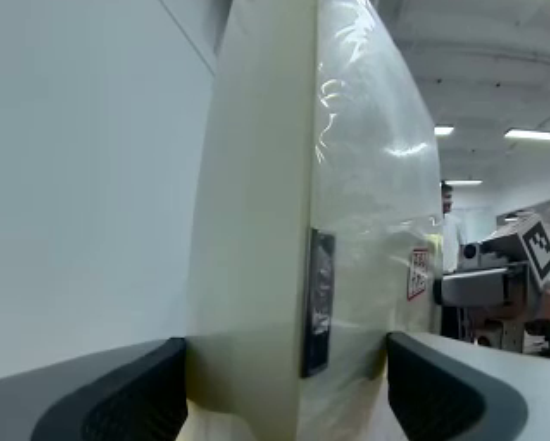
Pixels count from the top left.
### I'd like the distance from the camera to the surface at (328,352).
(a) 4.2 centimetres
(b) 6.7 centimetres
b

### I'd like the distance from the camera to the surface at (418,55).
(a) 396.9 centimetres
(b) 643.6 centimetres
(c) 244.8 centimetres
c

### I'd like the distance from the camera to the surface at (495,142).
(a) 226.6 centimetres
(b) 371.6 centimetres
b

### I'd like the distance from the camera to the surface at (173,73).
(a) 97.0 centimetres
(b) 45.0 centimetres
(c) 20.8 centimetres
a

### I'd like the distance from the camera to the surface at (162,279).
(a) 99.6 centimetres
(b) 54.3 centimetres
a

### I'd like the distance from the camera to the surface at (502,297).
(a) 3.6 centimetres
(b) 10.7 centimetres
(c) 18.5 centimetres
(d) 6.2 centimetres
c

